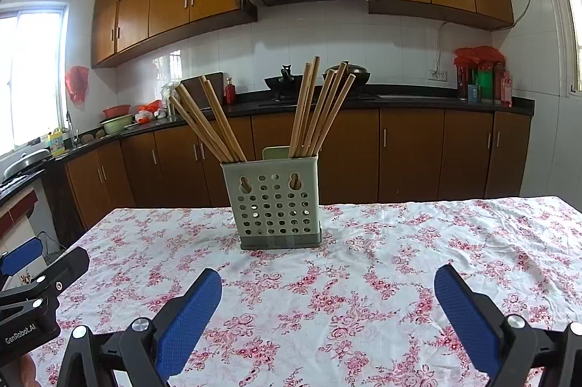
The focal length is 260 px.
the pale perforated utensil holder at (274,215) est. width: 123 mm
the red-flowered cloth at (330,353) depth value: 209 mm
